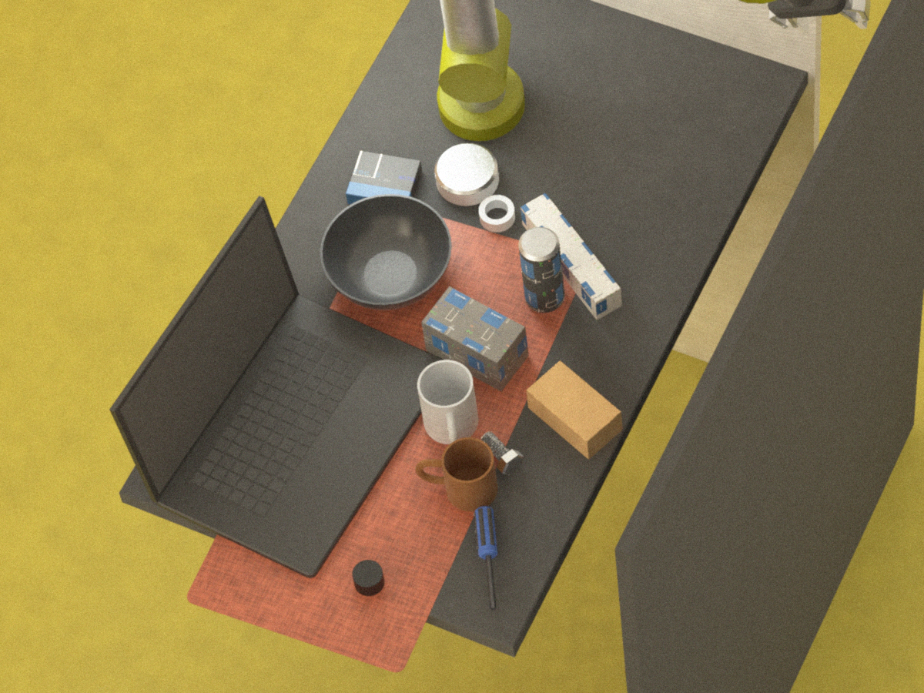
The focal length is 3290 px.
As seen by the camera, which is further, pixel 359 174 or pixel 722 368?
pixel 359 174

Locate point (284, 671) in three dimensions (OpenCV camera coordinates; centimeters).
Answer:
(-27.4, 50.2, 508.0)

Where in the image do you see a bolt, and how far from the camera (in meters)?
(503, 454), 4.213 meters

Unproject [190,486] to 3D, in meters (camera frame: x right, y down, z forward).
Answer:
(-0.349, 0.180, 4.239)

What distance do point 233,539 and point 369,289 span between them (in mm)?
409

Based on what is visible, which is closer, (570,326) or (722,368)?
(722,368)

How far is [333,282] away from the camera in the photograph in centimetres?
432.5

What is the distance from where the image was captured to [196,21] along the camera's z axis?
5.755 m

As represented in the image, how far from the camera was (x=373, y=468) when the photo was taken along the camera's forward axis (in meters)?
4.231

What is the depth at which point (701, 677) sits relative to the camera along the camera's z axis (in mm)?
4319

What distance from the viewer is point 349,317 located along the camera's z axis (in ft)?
14.288

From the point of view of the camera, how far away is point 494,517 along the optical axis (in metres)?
4.178

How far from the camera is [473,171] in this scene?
4434mm

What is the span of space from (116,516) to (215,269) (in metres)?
1.175

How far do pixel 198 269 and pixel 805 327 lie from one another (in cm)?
158.1

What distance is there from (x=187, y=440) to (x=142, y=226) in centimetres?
134.3

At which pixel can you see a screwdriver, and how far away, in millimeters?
(487,544), 4146 millimeters

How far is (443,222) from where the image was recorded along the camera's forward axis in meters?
4.361

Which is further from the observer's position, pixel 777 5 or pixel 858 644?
pixel 858 644
